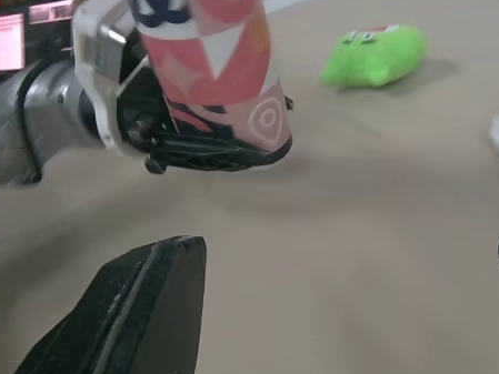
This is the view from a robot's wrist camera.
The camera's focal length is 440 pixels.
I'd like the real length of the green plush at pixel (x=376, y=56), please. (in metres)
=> Tip to tip, the green plush at pixel (x=376, y=56) measures about 0.107 m.
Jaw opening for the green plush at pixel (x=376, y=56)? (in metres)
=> The green plush at pixel (x=376, y=56) has a width of 0.055 m.
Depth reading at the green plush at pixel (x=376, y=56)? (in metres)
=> Relative to the camera, the green plush at pixel (x=376, y=56) sits at a depth of 0.432 m.
